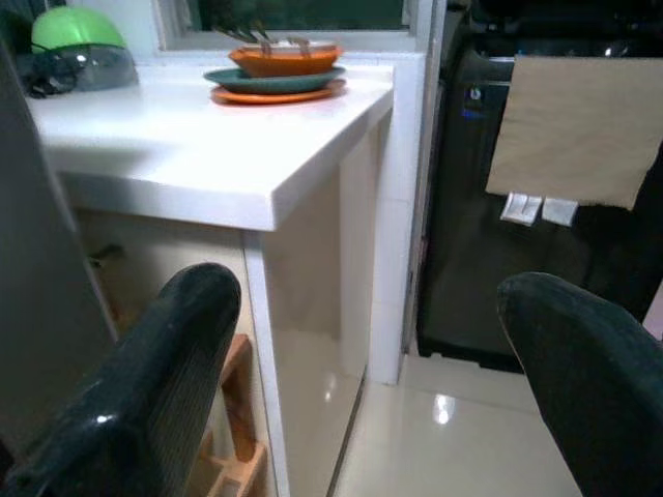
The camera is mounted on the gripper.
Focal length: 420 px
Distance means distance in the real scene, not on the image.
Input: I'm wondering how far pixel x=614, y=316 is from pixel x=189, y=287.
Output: 7.8 centimeters
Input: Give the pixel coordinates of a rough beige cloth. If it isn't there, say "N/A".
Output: x=580, y=124
